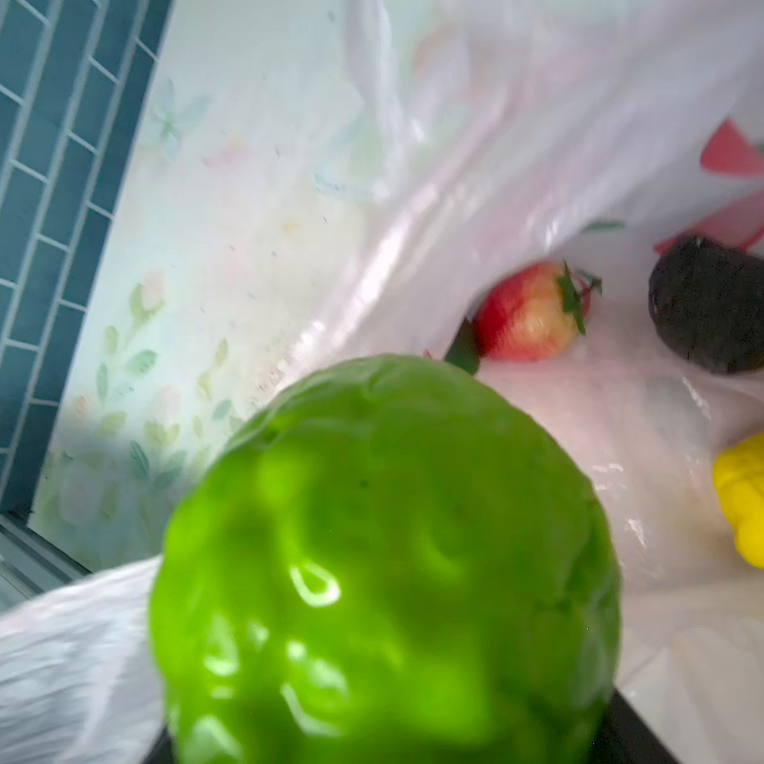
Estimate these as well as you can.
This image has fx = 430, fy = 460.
1. Across, is the strawberry seen at (531, 314) bigger than 10 centimetres?
no
